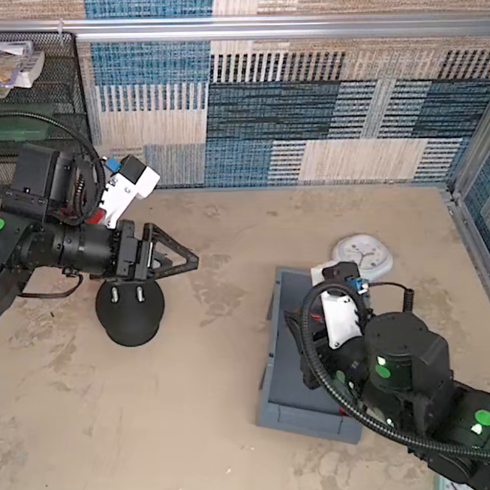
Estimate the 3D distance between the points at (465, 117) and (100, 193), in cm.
85.5
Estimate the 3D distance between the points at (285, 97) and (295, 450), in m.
0.648
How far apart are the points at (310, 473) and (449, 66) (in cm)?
76.7
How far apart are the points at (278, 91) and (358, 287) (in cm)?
60.6
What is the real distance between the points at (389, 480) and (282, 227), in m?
0.515
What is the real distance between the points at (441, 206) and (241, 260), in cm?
46.5
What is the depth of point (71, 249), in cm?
61.1
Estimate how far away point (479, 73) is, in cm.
106.1
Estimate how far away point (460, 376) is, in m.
0.957
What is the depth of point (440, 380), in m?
0.533
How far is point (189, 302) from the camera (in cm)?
106.0
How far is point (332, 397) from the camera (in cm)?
47.8
